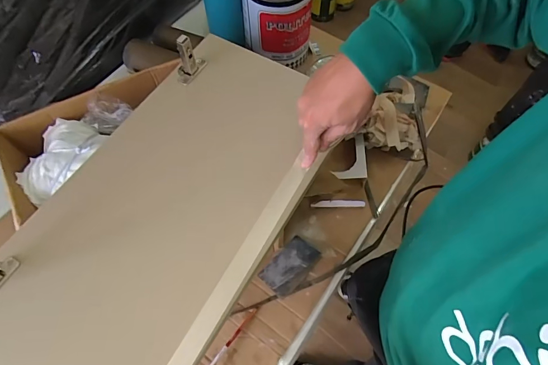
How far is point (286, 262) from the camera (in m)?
0.652
